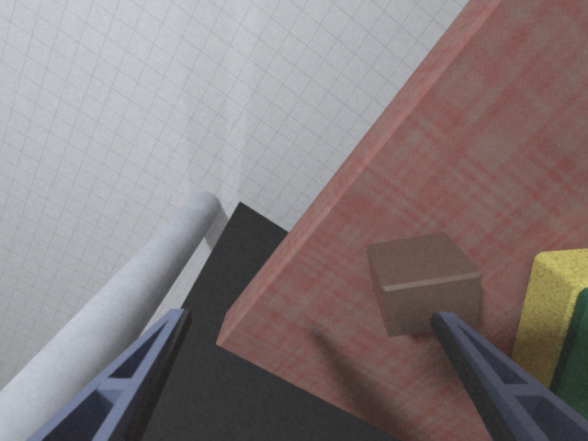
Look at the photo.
Ranking the block at (424, 282) and the spot at (244, 169) by depth, the farther comes out as the spot at (244, 169).
The estimated depth of the spot at (47, 7) from the camera is 69.7 cm.
distance from the block at (424, 282) to the spot at (244, 169) is roughly 76.7 cm
For the spot at (499, 67) versus the spot at (112, 199), the deeper object is the spot at (112, 199).
The range from the camera to the spot at (552, 268) is 13.2 cm.
The spot at (441, 32) has a depth from the camera of 69.4 cm.
The camera sees the spot at (114, 105) at a depth of 78.0 cm.
The distance of the spot at (112, 199) from the spot at (114, 105) is about 26.7 cm.
